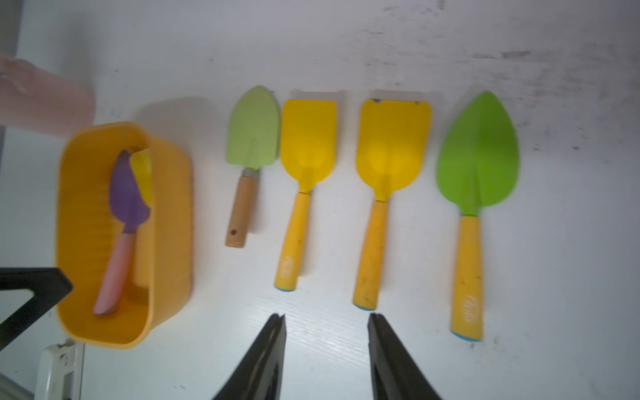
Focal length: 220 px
Input: Sideways move to line up with the purple shovel near (128, 194), please. [cm] Positive means left.
Output: +28.0
Input: Sideways move to line up with the pale green shovel near (252, 128), please. [cm] Positive means left.
Output: +8.8
Input: Sideways move to line up with the bright green shovel near (478, 156), please. [cm] Positive means left.
Output: -15.7
Input: Sideways move to line up with the yellow shovel near (306, 138), please. [cm] Use signs: + is left.
Output: +1.7
Input: What advance is still needed to bring the fingertips level with the bright green shovel near (478, 156) (cm)?
Output: 15.7
